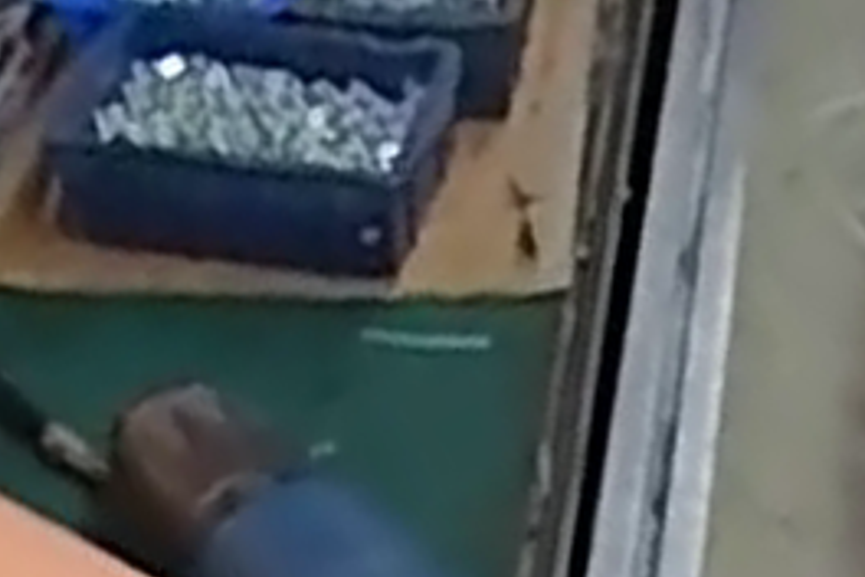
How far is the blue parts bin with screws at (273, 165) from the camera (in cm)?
94.7
